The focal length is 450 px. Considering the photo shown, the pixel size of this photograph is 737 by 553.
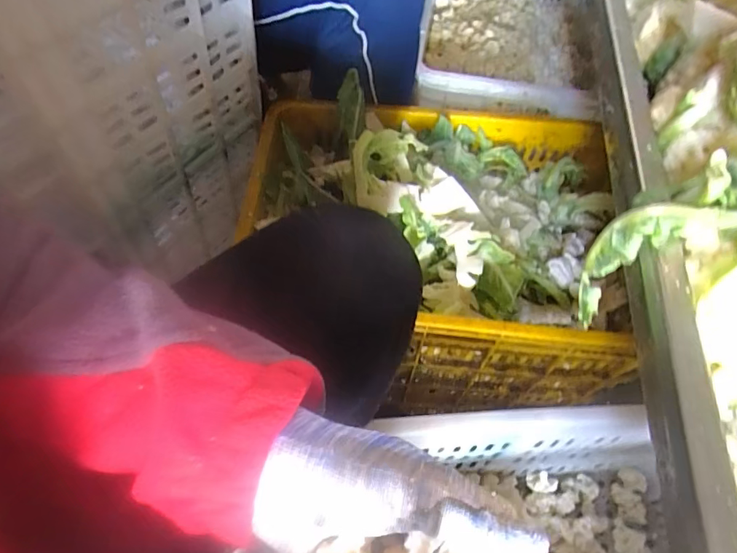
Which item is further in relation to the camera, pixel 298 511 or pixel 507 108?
pixel 507 108

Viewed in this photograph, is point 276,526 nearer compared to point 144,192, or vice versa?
point 276,526

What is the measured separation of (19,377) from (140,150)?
35.0 cm

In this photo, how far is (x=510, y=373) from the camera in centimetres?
55.4

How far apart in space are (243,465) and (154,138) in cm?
43.5

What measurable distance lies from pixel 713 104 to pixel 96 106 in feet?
1.656

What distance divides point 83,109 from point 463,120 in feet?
1.500

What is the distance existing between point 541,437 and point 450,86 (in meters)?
0.520

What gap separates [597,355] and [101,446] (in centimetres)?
46.9

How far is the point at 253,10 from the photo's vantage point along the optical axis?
576mm

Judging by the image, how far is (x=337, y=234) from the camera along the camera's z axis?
0.321m

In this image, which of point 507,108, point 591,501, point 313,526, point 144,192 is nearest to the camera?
point 313,526

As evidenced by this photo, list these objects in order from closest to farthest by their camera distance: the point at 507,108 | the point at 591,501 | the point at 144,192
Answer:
1. the point at 144,192
2. the point at 591,501
3. the point at 507,108

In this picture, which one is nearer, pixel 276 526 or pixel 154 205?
pixel 276 526

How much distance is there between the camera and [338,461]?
0.172m

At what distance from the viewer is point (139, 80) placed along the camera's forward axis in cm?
45.2

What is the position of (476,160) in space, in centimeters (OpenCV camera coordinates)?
(14.5, -15.1, 61.3)

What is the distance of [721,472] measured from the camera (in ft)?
0.723

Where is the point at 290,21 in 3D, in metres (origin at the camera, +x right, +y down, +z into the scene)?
(-0.092, -0.299, 0.565)

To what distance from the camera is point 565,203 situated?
60.5 cm

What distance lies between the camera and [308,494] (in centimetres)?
17.3

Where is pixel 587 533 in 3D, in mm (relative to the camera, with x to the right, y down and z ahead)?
(283, 333, 547)

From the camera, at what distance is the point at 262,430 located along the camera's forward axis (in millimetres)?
179
